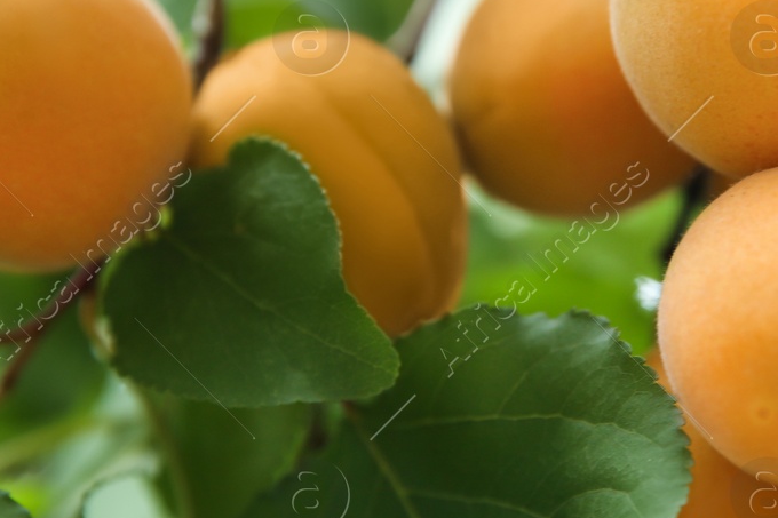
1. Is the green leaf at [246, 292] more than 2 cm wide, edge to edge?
Yes
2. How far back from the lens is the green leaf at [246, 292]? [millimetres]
272 mm
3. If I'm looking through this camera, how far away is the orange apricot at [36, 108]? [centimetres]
27 cm
